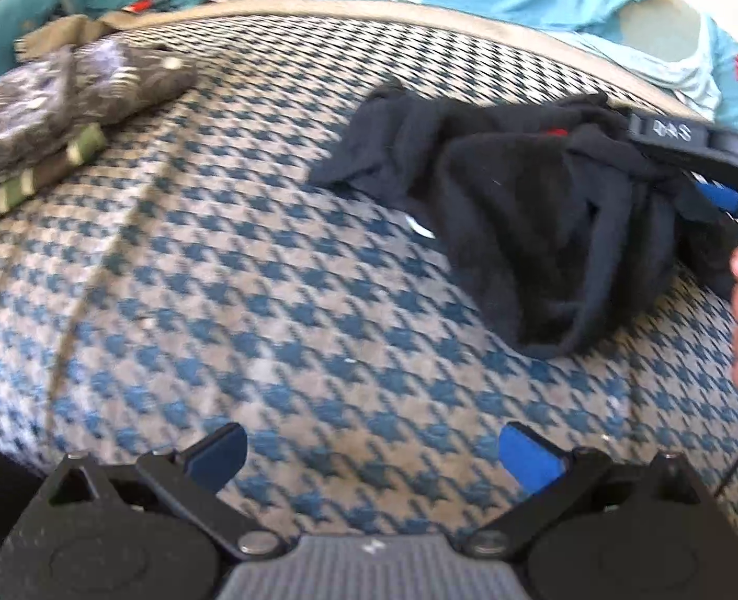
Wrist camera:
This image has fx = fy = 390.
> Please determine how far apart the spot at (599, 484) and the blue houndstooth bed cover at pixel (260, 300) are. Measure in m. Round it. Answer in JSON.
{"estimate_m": 0.17}
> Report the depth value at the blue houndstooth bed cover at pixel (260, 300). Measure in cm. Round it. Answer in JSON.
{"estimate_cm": 20}
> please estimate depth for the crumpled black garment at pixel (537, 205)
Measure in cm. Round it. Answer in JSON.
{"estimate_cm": 20}
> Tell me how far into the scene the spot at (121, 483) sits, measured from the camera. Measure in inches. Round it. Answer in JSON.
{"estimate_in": 3}
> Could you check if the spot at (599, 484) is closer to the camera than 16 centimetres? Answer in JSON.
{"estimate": true}
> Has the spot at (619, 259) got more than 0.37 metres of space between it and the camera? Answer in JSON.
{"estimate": false}
